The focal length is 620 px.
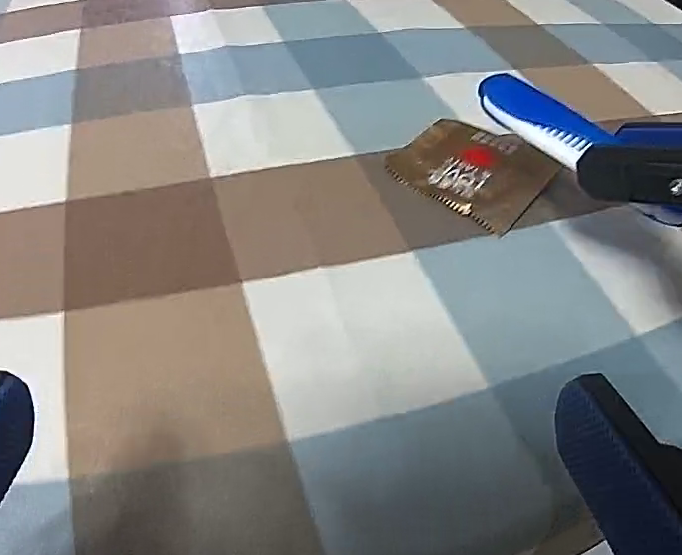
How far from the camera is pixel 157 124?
0.279 meters

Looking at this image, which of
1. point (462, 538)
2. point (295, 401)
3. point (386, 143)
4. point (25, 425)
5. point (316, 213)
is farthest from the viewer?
point (386, 143)

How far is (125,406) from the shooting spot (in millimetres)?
172

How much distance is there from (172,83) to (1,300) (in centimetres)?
16.3

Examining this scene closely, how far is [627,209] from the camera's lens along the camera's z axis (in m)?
0.253

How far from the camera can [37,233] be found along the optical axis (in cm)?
22.1

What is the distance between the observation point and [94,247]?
0.218 m

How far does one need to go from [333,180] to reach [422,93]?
0.095 m

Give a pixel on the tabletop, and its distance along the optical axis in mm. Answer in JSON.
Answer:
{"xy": [145, 145], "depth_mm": 266}

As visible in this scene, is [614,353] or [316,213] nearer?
[614,353]

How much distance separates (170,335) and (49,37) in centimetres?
27.1

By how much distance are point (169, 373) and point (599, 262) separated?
165 mm

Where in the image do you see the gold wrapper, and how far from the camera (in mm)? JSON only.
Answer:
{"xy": [469, 171], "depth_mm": 261}

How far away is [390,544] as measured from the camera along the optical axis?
0.149 meters

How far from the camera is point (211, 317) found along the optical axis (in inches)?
7.82

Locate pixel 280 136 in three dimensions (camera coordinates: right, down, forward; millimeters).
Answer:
(-27, -65, 277)

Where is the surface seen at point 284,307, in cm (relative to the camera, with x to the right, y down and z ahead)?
(-1.9, 1.0, 20.4)

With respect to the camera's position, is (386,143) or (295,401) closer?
(295,401)

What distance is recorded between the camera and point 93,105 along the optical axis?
0.954 feet
